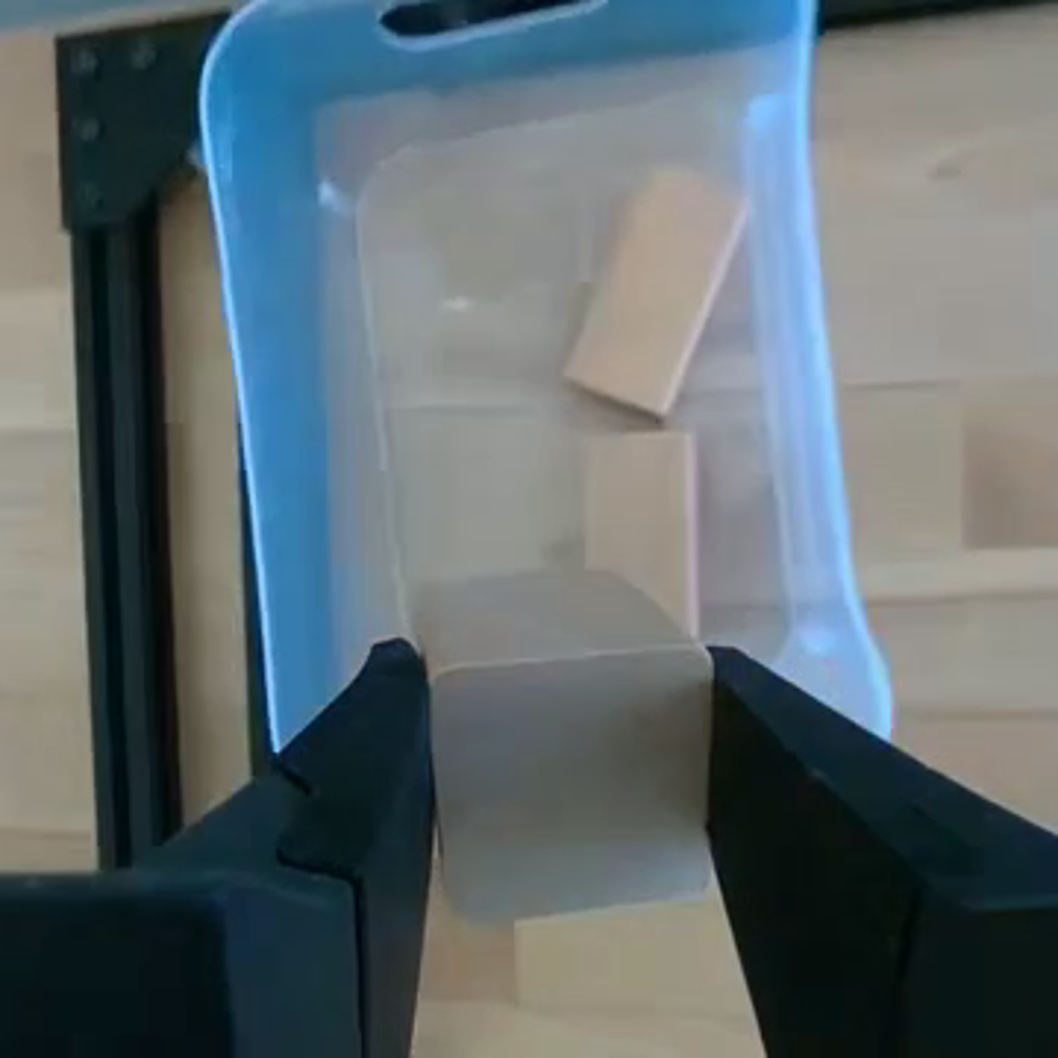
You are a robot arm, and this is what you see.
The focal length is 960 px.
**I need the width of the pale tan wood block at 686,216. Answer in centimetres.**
3.4cm

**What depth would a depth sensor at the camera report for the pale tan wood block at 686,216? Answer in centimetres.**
28.7cm

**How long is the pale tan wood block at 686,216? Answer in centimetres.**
7.2cm

